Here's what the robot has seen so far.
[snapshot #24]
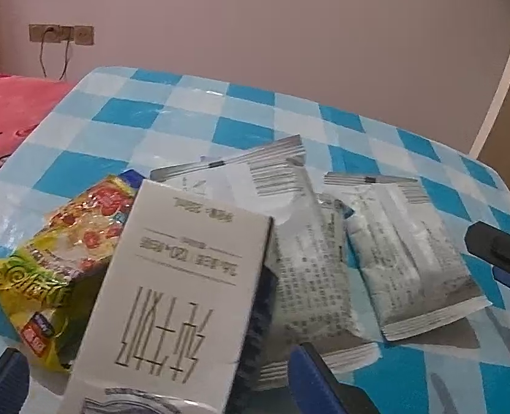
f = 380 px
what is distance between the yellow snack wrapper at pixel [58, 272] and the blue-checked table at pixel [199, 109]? ~10.3 inches
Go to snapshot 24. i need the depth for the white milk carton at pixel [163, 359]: 4.5 inches from the camera.
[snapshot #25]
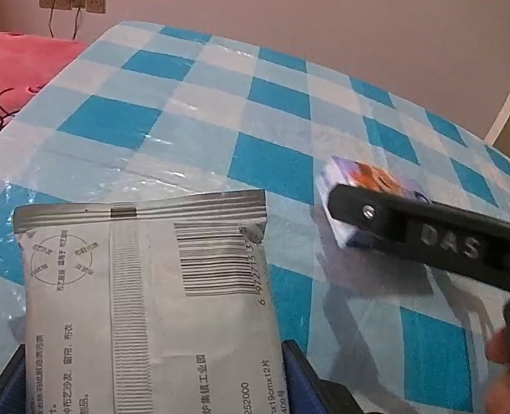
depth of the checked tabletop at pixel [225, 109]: The camera is 11.4 inches from the checked tabletop at pixel [225, 109].
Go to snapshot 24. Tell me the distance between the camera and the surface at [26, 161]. That's 9.9 inches.
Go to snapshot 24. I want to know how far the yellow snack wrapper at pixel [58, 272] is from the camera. That's 5.9 inches.
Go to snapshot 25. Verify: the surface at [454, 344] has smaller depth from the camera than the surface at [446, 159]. Yep.
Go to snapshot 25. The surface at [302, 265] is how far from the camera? Looks like 7.6 inches.
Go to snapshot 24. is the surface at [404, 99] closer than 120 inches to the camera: Yep.
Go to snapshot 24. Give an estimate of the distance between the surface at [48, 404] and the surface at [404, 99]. Looks like 60.5 inches.
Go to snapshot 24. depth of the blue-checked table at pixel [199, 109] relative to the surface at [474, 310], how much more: Just about 5.8 inches.
